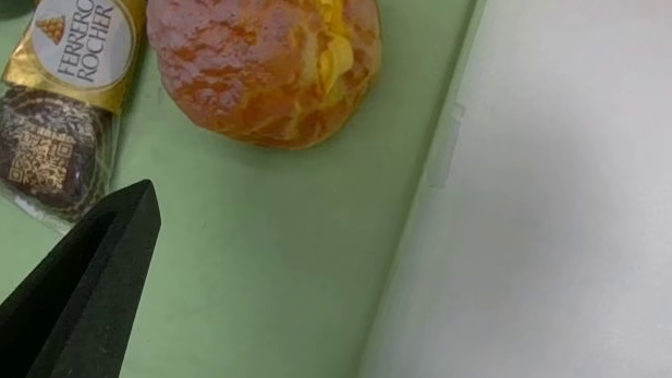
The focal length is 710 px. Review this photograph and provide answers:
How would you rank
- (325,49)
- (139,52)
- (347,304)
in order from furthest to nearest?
(139,52), (347,304), (325,49)

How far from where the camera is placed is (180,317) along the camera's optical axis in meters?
0.254

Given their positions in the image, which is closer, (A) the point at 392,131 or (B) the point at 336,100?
(B) the point at 336,100

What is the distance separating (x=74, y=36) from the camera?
0.805ft

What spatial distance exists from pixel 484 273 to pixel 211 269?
0.096 meters

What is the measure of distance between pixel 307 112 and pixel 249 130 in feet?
0.063

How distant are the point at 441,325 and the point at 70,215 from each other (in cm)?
13.5

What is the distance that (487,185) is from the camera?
24.5 cm

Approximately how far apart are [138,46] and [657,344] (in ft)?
0.674

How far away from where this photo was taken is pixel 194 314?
0.253 m

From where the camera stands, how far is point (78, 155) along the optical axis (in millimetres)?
246

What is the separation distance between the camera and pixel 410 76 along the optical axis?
25.6 cm

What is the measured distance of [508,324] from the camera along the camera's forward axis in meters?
0.234

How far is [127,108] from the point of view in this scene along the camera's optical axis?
0.273 meters

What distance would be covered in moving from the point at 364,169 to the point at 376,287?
42 millimetres

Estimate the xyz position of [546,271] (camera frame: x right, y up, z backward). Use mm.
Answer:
(71, -28, -235)

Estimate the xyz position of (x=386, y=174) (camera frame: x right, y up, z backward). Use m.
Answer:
(0.018, 0.005, -0.250)

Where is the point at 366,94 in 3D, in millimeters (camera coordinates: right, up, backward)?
(11, 34, -257)

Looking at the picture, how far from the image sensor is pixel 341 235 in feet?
0.816

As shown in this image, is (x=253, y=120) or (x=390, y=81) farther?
(x=390, y=81)

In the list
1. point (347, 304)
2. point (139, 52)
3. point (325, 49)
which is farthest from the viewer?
point (139, 52)

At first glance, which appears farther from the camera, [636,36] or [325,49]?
[636,36]

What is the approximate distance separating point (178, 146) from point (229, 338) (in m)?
0.074
